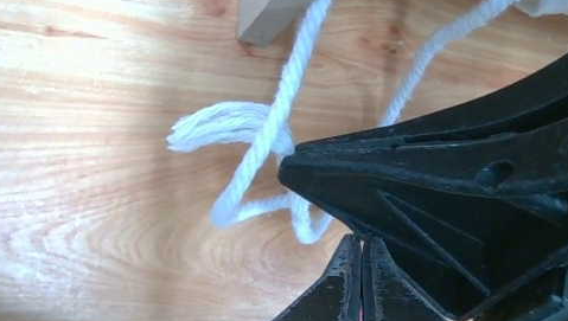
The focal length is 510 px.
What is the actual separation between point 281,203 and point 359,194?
0.080 m

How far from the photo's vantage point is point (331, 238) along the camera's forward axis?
245 mm

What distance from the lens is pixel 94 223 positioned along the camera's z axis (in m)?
0.217

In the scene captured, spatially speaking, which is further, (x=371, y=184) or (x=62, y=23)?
(x=62, y=23)

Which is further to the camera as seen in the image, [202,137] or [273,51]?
[273,51]

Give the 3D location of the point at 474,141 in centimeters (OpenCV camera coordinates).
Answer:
(5.1, -0.5, 13.1)

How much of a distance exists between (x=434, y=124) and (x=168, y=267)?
13.2 cm

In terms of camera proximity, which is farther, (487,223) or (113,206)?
(113,206)

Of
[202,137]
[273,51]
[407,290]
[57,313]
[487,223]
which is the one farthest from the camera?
[273,51]

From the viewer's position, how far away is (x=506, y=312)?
136 mm

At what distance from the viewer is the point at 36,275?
21.0cm

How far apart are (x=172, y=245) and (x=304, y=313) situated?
146 mm

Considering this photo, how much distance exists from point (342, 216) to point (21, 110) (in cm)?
13.0

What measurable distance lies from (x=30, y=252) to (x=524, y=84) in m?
0.187

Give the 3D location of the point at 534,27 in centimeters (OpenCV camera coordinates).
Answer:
(14.9, -8.0, 29.1)

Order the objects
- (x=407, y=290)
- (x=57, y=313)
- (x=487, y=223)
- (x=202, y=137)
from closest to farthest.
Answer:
(x=407, y=290) → (x=487, y=223) → (x=202, y=137) → (x=57, y=313)

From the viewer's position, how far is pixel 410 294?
0.097 m

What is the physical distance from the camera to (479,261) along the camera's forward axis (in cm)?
14.6

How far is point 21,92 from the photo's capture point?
21.3 centimetres

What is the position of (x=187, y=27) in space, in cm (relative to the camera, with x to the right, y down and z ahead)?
(-4.0, -5.7, 23.2)

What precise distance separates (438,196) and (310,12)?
0.271ft

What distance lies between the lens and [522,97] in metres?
0.130

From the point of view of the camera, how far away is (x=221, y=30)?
0.236 metres
